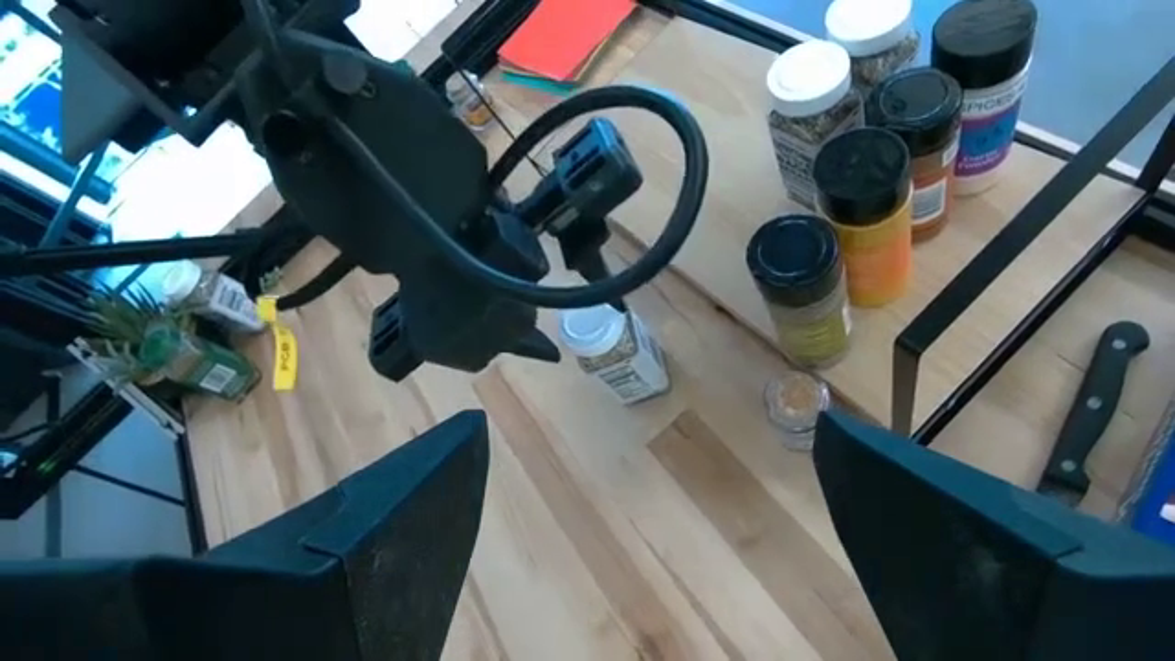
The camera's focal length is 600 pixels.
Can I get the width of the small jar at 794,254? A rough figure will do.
37 millimetres
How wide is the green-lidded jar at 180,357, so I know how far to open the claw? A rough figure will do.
50 millimetres
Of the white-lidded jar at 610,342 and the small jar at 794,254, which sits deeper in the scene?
The white-lidded jar
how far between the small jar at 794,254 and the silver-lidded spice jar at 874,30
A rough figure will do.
145 millimetres
